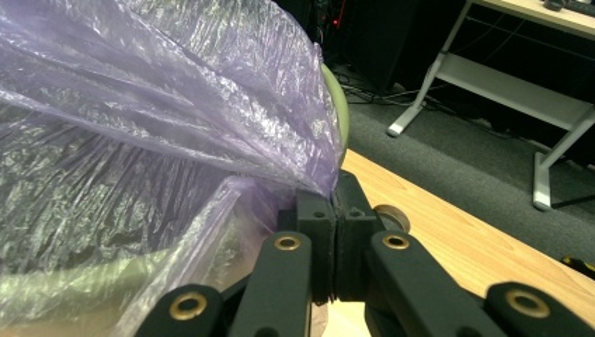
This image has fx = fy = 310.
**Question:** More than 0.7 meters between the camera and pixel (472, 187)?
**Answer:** Yes

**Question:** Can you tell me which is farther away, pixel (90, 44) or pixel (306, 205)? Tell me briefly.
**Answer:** Seen from the camera, of pixel (90, 44) and pixel (306, 205) the further one is pixel (90, 44).

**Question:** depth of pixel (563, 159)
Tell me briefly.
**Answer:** Seen from the camera, pixel (563, 159) lies at a depth of 1.74 meters.

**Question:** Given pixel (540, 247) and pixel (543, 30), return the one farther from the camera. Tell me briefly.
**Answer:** Depth comparison of pixel (540, 247) and pixel (543, 30): the farther is pixel (543, 30).

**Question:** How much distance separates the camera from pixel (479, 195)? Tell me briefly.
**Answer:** From where the picture was taken, pixel (479, 195) is about 1.43 meters away.

